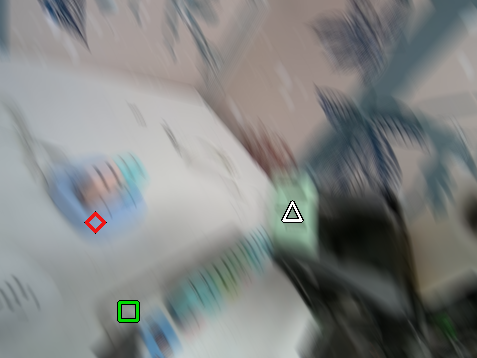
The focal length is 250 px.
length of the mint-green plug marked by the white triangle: 4 centimetres.
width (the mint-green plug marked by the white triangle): 3 centimetres.
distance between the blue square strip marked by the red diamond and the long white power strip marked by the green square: 11 centimetres.
